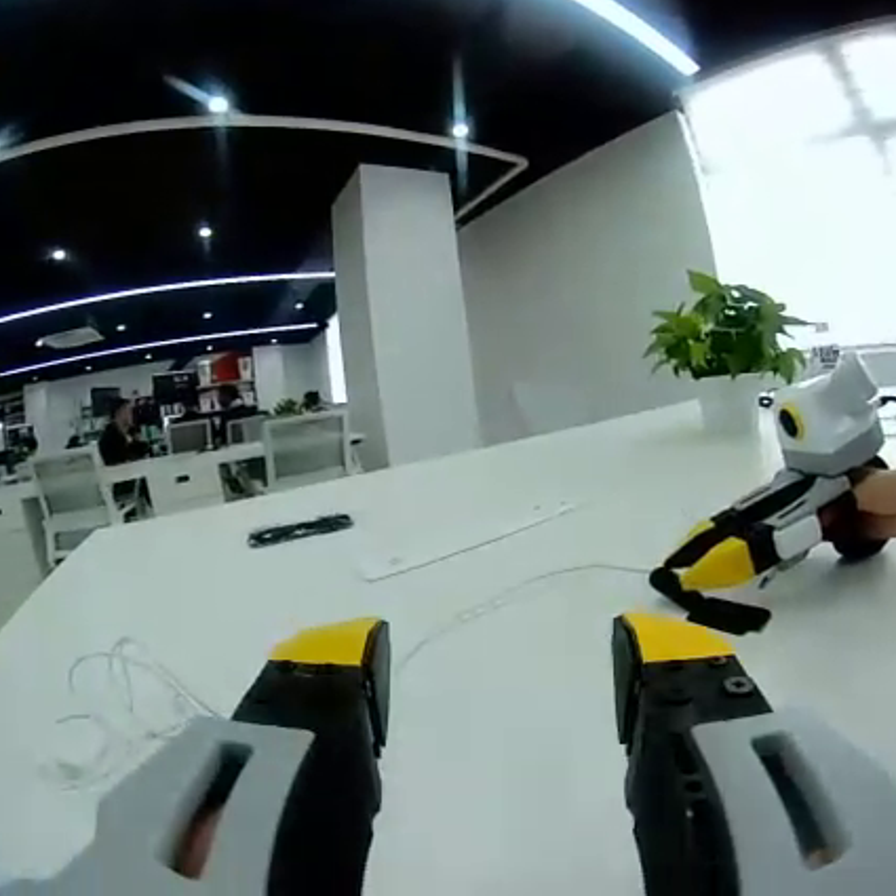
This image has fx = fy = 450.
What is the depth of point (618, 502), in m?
0.533
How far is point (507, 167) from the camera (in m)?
3.082
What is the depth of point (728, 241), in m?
2.091
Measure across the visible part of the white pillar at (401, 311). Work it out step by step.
Actual size ≈ 82.1 cm
Edge pixels: (342, 319), (463, 304)
Size in pixels = √((463 - 342)² + (319 - 304)²) = 122 px
